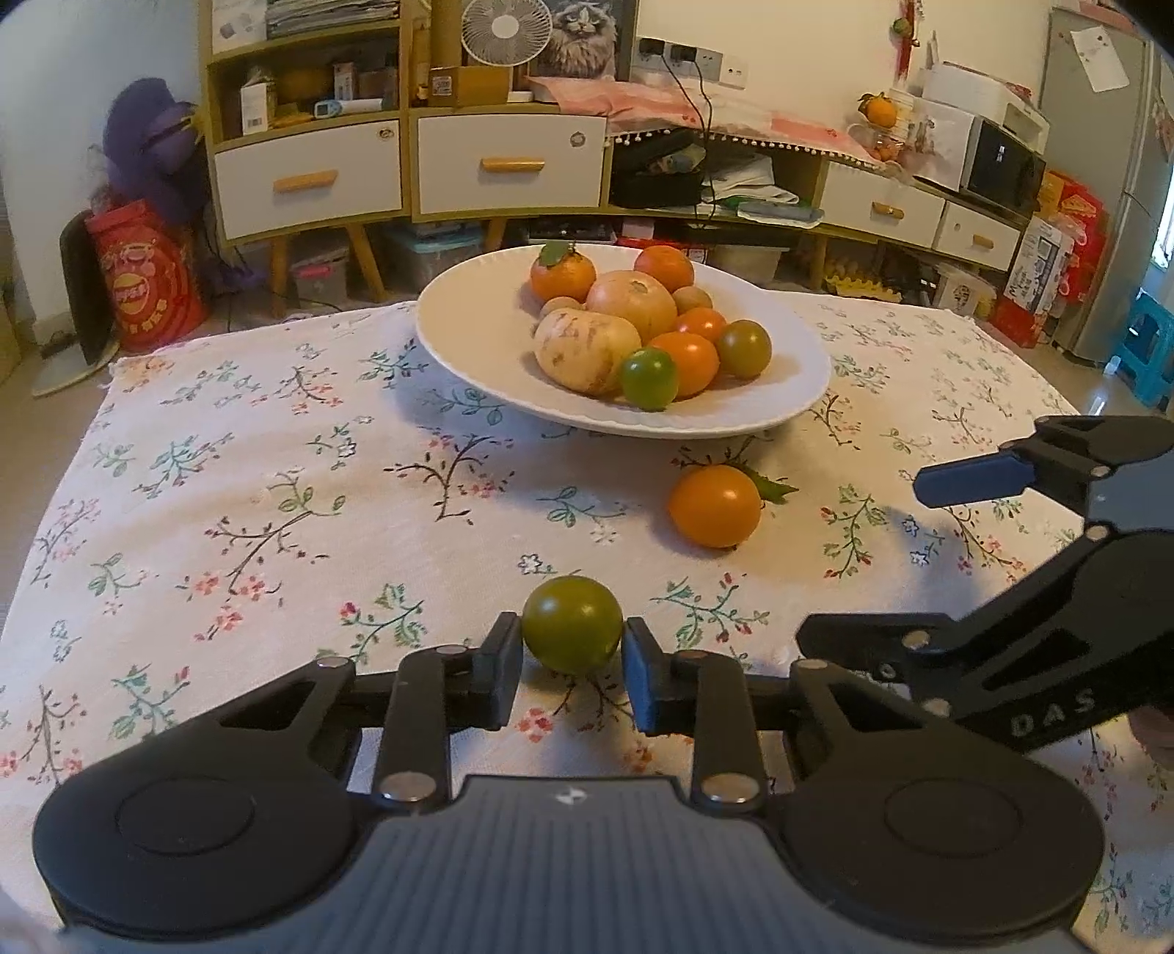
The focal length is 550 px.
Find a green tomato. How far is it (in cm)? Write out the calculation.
Position in the image: (573, 624)
Opposite edges: (557, 672), (585, 577)
Size in pixels = √((585 - 557)² + (672 - 577)²) = 99 px
Actual size ≈ 2.8 cm
Depth = focal length × actual size / size in pixels = 550 × 2.8 / 99 = 15.6 cm
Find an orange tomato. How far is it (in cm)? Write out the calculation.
Position in the image: (714, 507)
Opposite edges: (706, 548), (722, 464)
Size in pixels = √((722 - 706)² + (548 - 464)²) = 86 px
Actual size ≈ 3.3 cm
Depth = focal length × actual size / size in pixels = 550 × 3.3 / 86 = 21.1 cm
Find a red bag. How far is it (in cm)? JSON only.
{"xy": [147, 279], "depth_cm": 82.1}
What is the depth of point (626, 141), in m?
0.90
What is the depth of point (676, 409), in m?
0.24
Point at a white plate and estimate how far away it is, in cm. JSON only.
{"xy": [470, 346], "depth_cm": 24.7}
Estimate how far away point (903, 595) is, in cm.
19.1
